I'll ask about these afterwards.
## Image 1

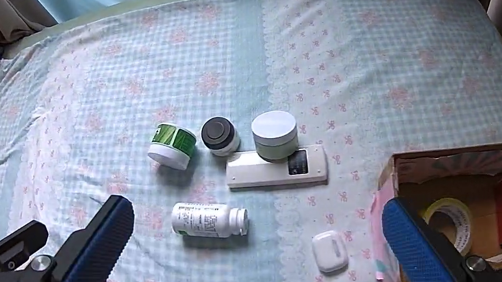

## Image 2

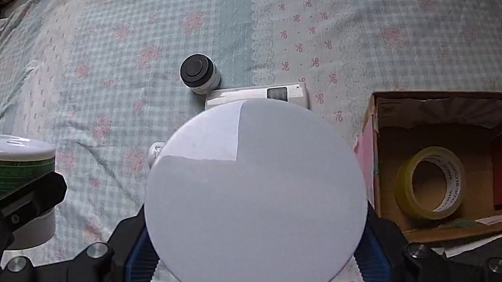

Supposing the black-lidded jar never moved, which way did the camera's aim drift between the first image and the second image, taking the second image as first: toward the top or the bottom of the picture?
The top.
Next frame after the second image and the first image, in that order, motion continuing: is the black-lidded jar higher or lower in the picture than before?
Lower.
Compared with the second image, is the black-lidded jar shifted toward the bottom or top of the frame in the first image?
Bottom.
